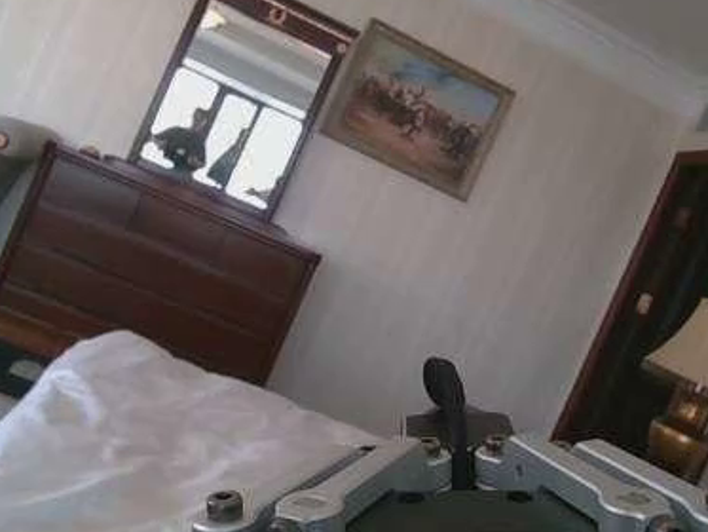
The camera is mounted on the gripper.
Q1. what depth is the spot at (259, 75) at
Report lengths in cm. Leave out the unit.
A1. 345.0

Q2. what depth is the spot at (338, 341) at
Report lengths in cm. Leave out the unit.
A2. 367.3

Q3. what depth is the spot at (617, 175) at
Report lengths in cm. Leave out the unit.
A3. 377.3

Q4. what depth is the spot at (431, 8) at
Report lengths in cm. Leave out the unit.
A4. 354.4

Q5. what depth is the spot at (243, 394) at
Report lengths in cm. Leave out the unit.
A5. 156.5

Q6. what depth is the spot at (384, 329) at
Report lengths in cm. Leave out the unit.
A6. 369.8

